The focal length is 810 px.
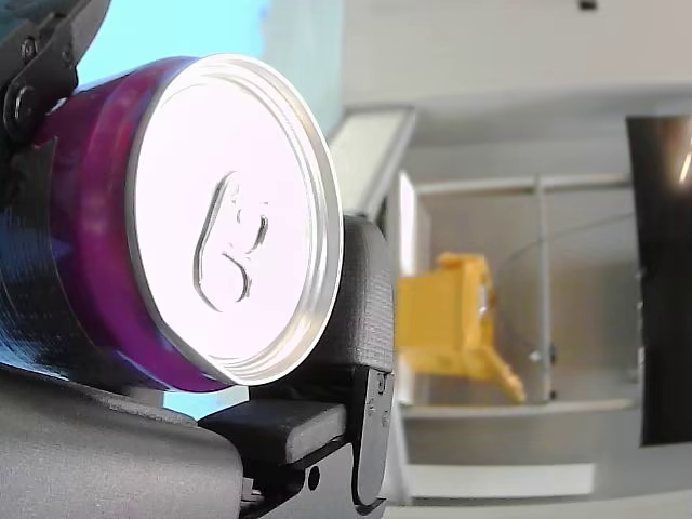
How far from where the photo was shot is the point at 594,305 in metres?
1.842

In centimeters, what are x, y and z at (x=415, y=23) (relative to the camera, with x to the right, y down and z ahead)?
(27.2, -54.4, 206.9)

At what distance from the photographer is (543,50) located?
1915 mm

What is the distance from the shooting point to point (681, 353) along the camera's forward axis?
165.1cm

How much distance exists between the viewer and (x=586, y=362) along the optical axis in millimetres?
1814

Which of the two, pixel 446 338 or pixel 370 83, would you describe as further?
pixel 370 83

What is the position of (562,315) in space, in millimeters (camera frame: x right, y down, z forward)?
(608, 224, 1856)

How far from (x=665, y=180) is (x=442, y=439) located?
85.1cm

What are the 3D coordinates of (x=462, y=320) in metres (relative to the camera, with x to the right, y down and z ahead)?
(0.300, 0.196, 1.590)

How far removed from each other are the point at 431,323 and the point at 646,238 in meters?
0.577

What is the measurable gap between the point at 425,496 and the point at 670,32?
136.6cm

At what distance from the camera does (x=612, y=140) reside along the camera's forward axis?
6.712ft

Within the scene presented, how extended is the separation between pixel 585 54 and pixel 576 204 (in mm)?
391

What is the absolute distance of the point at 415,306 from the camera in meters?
1.664

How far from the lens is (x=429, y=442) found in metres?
1.895

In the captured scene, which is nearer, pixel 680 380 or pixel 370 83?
pixel 680 380

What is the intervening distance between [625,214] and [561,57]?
1.421 feet

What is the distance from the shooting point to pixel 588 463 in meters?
1.768

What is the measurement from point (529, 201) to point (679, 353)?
564 mm

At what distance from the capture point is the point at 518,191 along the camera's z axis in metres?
1.912
